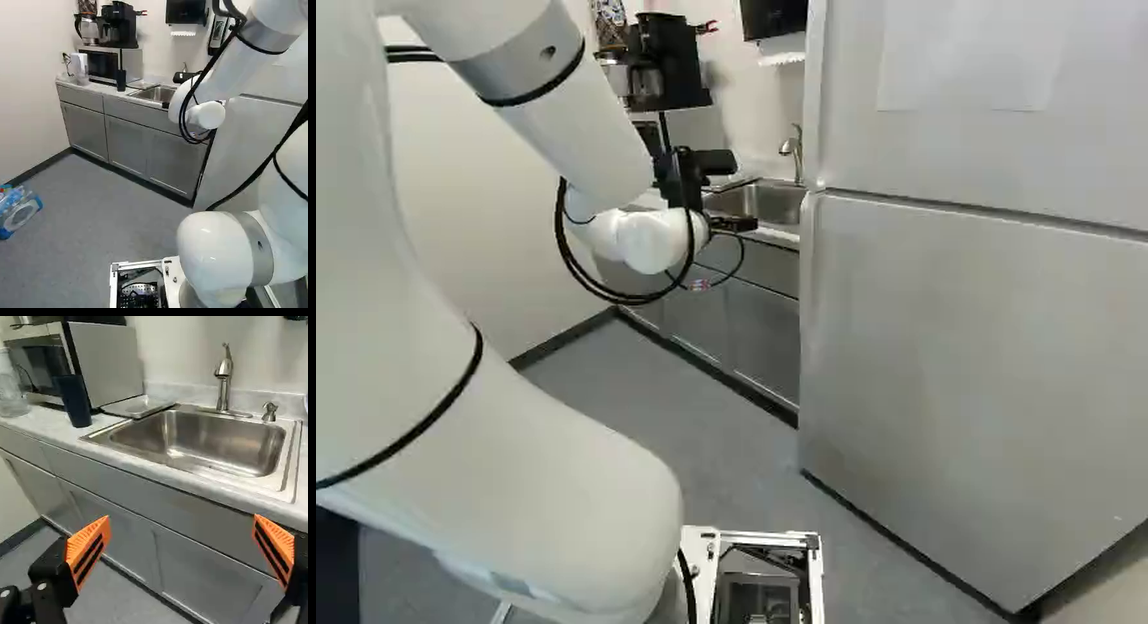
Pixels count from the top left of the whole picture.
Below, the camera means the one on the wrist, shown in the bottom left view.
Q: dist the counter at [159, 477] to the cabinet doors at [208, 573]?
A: 0.340 metres
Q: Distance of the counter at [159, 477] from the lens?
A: 0.427 metres
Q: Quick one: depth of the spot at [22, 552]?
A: 1.232 metres
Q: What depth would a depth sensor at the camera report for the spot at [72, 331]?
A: 0.668 metres
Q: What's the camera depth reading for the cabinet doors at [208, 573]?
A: 0.505 metres
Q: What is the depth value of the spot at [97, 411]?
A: 0.853 metres
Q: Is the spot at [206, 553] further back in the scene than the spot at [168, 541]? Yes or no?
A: no
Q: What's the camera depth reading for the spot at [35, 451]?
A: 0.794 metres
